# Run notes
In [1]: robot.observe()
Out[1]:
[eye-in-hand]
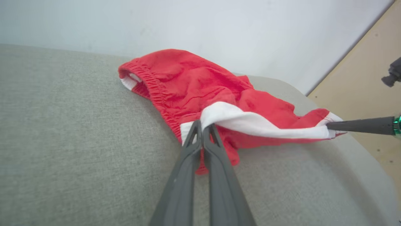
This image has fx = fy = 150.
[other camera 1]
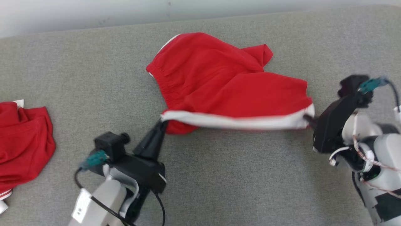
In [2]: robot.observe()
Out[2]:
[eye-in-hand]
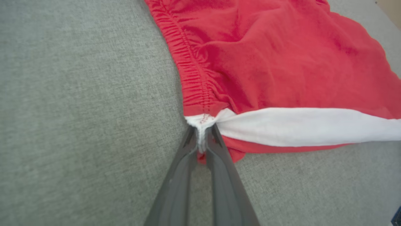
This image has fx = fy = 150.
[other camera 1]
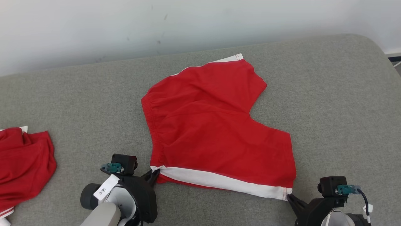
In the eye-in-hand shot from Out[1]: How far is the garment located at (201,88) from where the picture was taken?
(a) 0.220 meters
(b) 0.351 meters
(a) 0.220 meters
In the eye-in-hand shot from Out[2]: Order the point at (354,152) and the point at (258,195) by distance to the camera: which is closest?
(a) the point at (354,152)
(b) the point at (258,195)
(b) the point at (258,195)
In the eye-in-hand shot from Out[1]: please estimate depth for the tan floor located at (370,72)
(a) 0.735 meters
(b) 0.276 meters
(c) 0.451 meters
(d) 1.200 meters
(a) 0.735 meters
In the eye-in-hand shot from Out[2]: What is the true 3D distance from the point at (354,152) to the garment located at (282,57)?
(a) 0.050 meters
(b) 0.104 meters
(b) 0.104 meters
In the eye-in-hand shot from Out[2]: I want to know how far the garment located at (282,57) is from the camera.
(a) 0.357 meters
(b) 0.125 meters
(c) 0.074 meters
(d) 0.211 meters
(b) 0.125 meters
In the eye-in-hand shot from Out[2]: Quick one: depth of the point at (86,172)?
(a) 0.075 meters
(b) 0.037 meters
(a) 0.075 meters
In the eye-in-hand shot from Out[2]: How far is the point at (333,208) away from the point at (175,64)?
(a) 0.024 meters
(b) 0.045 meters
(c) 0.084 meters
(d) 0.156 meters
(d) 0.156 meters
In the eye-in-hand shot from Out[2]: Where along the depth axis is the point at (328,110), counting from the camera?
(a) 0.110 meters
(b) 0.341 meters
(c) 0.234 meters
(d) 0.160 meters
(a) 0.110 meters
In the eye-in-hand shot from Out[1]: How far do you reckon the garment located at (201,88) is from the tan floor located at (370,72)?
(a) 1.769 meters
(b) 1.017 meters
(b) 1.017 meters
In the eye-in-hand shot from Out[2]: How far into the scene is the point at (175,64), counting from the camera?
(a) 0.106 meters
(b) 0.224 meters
(a) 0.106 meters
